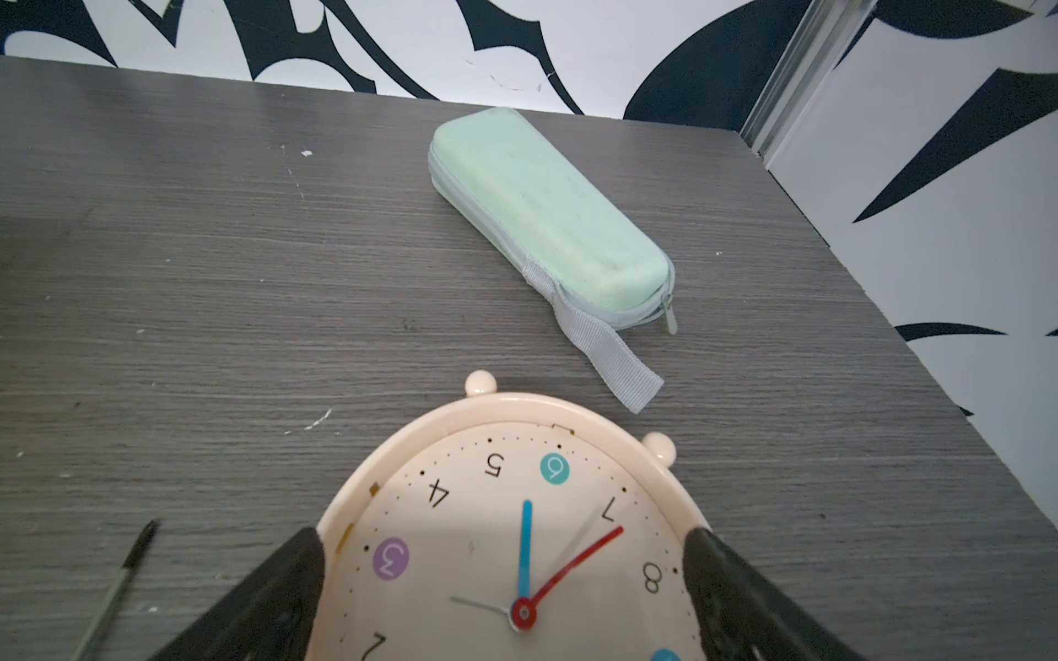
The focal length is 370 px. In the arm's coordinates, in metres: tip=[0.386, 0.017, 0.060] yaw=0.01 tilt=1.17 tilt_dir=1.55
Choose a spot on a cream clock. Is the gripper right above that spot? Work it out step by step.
Cream clock: pixel (515, 487)
Going straight down, the gripper lands at: (507, 559)
Error right in the image: about 0.002 m
Error up in the image: about 0.021 m
Image right, in the arm's axes = (cos(yaw), sin(yaw)) = (cos(0.01), sin(0.01)) = (1.000, 0.010)
Image up, in the arm's axes = (-sin(yaw), cos(yaw)) = (-0.010, 1.000)
Move = error right * image right + error up * image up = 0.002 * (1.000, 0.010) + 0.021 * (-0.010, 1.000) = (0.002, 0.021) m
Goal = tip + move = (0.386, 0.017) + (0.002, 0.021) = (0.388, 0.038) m
Distance to move = sqrt(0.002^2 + 0.021^2) = 0.021 m
Lined up (within 0.02 m)? 0.021 >= 0.02, so no
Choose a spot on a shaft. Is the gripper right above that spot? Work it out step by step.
Shaft: pixel (123, 571)
Going straight down, the gripper lands at: (507, 559)
Error right in the image: about -0.125 m
Error up in the image: about -0.001 m
Image right, in the arm's axes = (cos(yaw), sin(yaw)) = (cos(0.01), sin(0.01)) = (1.000, 0.010)
Image up, in the arm's axes = (-sin(yaw), cos(yaw)) = (-0.010, 1.000)
Move = error right * image right + error up * image up = -0.125 * (1.000, 0.010) + (-0.001) * (-0.010, 1.000) = (-0.125, -0.002) m
Goal = tip + move = (0.386, 0.017) + (-0.125, -0.002) = (0.261, 0.015) m
Distance to move = sqrt((-0.125)^2 + (-0.002)^2) = 0.125 m
Lined up (within 0.02 m)? 0.125 >= 0.02, so no
